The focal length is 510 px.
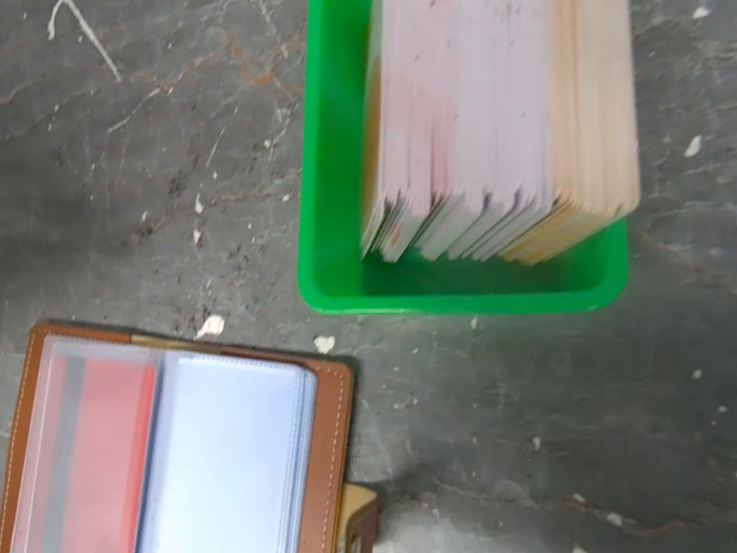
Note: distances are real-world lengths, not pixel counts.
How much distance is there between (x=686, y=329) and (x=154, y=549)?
207 millimetres

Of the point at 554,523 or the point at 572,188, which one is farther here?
the point at 554,523

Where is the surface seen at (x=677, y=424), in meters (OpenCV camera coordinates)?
(0.099, 0.045, 0.162)

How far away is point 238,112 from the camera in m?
0.230

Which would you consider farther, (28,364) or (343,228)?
(28,364)

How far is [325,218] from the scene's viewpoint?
170 mm

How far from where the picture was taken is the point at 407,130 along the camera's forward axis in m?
0.148

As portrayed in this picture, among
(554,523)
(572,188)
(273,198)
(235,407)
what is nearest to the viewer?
(572,188)

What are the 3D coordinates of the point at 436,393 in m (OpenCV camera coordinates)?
(0.024, 0.041, 0.183)

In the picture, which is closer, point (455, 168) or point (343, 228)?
point (455, 168)

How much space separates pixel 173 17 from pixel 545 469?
0.248 metres

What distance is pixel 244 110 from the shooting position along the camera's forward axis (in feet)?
0.754

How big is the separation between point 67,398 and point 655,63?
26.3cm

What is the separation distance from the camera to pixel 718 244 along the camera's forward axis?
169 mm

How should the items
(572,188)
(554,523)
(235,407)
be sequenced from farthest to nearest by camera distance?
(235,407) → (554,523) → (572,188)

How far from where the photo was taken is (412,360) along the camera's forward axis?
18.8 cm

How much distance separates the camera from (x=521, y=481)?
6.69 inches

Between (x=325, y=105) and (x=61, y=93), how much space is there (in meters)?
0.169

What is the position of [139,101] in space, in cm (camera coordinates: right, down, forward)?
(-11.0, -7.7, 24.7)

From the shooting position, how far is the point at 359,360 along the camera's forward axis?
0.193 meters

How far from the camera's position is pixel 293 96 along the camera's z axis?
22.4cm

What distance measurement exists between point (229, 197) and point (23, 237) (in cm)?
11.6

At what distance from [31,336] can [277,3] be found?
18.3 centimetres
